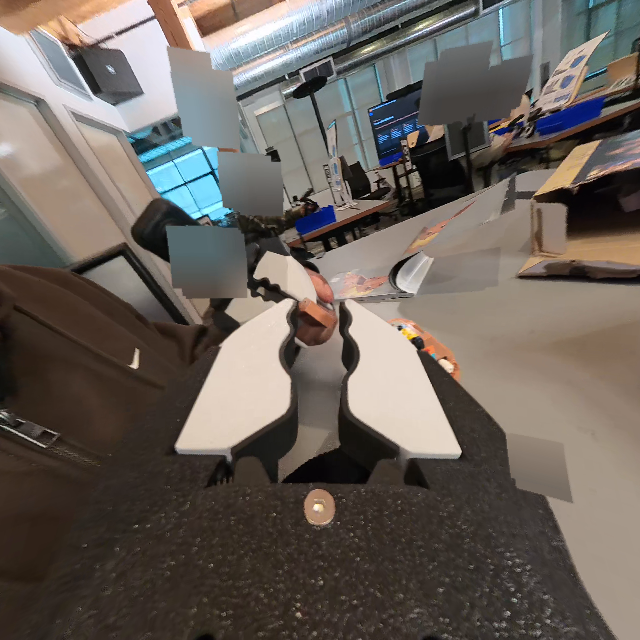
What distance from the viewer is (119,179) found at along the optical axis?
3.05 meters

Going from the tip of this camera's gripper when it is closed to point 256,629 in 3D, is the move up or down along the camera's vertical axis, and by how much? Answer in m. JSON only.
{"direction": "down", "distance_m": 0.052}

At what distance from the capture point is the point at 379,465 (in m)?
0.06

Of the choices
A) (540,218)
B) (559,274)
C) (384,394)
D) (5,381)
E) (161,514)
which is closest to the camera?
(161,514)

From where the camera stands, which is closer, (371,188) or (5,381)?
(5,381)

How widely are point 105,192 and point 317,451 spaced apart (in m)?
3.46

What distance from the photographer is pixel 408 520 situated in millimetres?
48

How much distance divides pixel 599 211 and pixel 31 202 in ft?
9.51

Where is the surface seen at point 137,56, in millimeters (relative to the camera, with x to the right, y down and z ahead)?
(-2188, -3155, 3219)

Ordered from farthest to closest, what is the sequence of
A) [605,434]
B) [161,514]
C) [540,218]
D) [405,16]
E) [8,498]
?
[405,16] > [540,218] > [605,434] > [8,498] > [161,514]

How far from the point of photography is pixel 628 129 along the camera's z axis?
94.26 inches

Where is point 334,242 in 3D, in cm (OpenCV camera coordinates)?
(16.9, -88.5, 306.5)

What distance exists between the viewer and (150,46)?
3.18 meters

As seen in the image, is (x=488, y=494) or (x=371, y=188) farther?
(x=371, y=188)

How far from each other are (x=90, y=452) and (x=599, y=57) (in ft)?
25.46

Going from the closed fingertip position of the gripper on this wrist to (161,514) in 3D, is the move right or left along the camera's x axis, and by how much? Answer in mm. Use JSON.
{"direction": "left", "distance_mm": 30}

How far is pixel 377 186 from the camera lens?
184.19 inches

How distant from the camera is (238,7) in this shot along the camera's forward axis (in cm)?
374.2

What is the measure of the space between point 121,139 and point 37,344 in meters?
4.56

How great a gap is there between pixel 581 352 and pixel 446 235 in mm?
177

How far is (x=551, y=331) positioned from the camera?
0.24 metres

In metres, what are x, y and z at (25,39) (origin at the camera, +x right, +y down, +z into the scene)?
(-2.551, -2.430, 2.329)

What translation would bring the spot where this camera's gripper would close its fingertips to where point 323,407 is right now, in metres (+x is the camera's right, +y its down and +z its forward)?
(0.004, 0.094, 0.117)

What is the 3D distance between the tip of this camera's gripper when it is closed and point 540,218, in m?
0.35

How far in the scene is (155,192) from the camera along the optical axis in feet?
12.70

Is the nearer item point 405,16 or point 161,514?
point 161,514

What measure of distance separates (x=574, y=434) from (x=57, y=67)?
14.355ft
